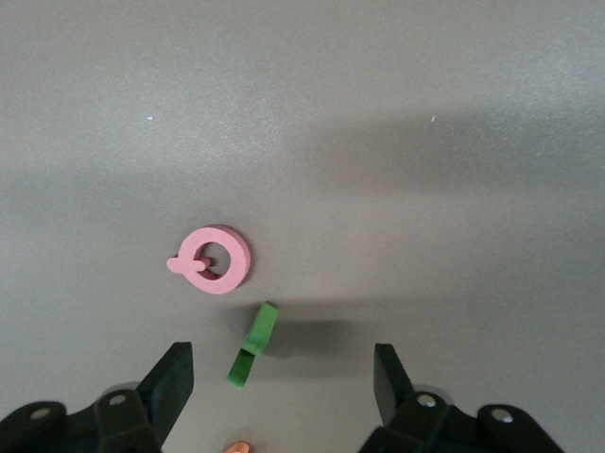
Q1. is there a pink letter here
A1. Yes

Q2. How far back from the lens is the green letter? Spell it out. If it isn't there, say "None".
A2. Sixteen centimetres

Q3. Camera-to-surface at (98, 276) range? Spell it out.
A3. Nineteen centimetres

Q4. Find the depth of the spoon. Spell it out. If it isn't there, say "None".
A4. None

